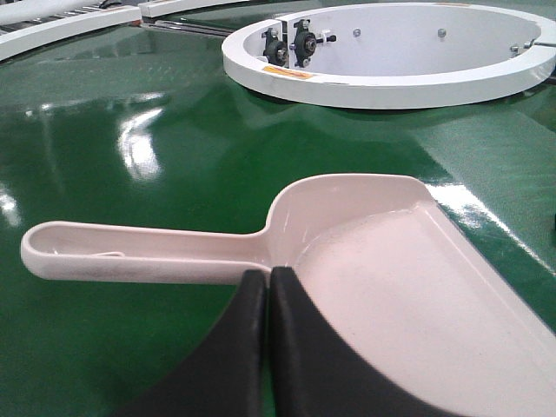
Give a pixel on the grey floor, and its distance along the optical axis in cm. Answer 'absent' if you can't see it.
absent
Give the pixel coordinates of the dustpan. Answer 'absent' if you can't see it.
(373, 261)
